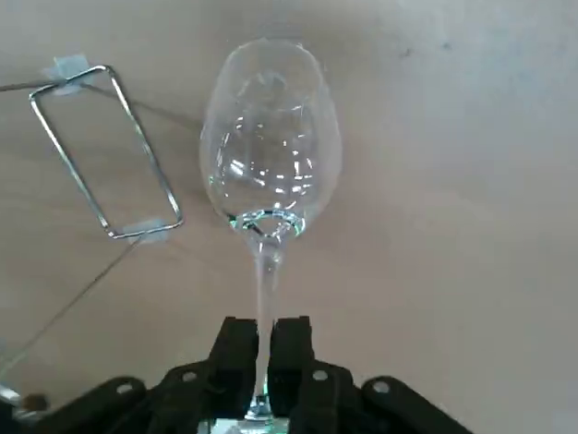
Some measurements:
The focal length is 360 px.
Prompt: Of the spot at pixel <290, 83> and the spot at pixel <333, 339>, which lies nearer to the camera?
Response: spot at pixel <290, 83>

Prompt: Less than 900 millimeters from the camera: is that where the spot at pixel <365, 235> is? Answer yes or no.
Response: Yes

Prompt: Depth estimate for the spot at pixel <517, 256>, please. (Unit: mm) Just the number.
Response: 385

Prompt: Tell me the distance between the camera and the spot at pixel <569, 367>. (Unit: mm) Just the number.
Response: 437

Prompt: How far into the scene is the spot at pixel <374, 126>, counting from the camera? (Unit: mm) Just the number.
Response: 355

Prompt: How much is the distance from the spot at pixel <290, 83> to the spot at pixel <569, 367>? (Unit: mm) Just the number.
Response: 478

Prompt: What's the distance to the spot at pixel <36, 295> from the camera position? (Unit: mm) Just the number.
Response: 590

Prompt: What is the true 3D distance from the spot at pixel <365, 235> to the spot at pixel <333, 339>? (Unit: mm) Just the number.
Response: 175

